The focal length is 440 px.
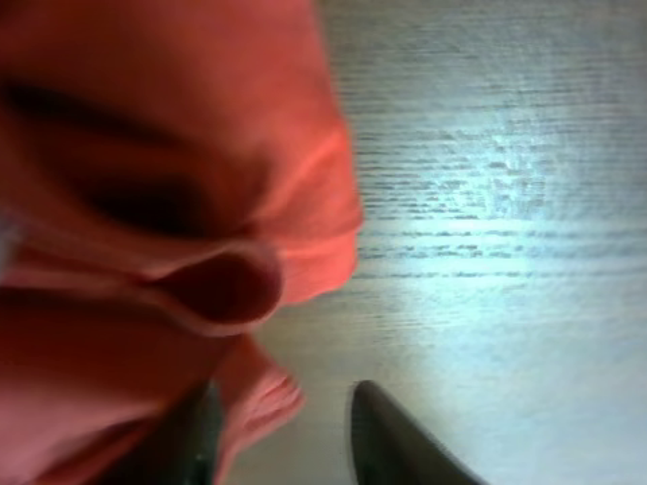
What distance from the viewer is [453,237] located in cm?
15.9

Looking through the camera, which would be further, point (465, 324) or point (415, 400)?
point (415, 400)

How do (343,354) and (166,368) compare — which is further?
(343,354)

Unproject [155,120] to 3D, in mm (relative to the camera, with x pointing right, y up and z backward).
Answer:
(-40, 29, -100)

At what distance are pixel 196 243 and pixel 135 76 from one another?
0.044 m

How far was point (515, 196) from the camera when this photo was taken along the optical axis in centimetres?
15.0

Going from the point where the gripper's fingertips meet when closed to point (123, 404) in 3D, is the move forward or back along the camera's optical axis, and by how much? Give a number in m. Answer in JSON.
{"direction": "forward", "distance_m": 0.025}

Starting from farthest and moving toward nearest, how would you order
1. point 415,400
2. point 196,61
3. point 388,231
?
point 415,400 > point 388,231 > point 196,61

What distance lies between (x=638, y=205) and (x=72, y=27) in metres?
0.179

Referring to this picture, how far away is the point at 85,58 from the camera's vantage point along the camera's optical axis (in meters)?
0.090

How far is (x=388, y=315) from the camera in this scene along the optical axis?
0.183m

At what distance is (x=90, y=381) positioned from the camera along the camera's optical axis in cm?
11.5

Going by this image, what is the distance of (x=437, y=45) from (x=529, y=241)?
3.29 inches

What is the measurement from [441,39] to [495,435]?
23.6cm

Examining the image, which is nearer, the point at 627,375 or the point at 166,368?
the point at 166,368

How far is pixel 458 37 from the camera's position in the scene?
114 mm

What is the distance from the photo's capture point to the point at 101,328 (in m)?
0.118

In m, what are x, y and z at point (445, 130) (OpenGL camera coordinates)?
(0.035, 0.033, -0.131)

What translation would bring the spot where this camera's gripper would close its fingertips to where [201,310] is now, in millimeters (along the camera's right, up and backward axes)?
(-28, 14, -36)

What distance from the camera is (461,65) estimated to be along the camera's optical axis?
11.9cm

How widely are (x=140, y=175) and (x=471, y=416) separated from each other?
0.221 metres

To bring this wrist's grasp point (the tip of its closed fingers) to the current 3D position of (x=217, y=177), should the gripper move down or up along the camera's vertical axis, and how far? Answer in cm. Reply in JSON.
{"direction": "up", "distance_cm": 5.1}

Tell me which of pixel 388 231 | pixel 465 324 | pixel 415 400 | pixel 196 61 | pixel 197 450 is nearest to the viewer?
pixel 197 450

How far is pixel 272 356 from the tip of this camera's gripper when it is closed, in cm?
10.0

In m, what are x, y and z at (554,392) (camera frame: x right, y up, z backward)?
(0.120, -0.078, -0.239)

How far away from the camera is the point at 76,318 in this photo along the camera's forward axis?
11.6cm

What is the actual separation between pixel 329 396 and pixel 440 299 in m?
0.080
